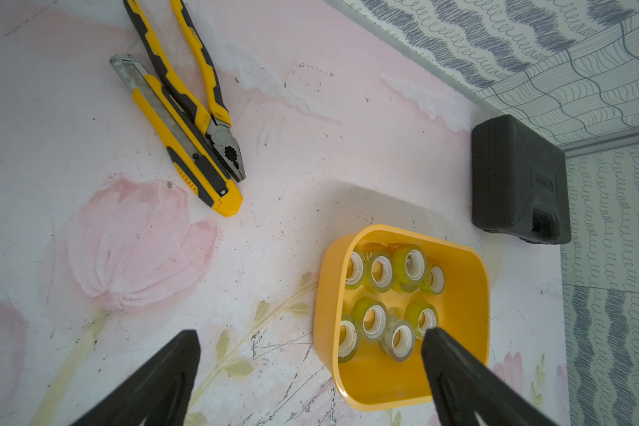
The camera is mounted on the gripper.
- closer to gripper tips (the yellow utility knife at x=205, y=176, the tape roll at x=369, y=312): the yellow utility knife
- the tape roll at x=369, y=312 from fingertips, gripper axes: right by 0.074 m / down by 0.165 m / forward by 0.156 m
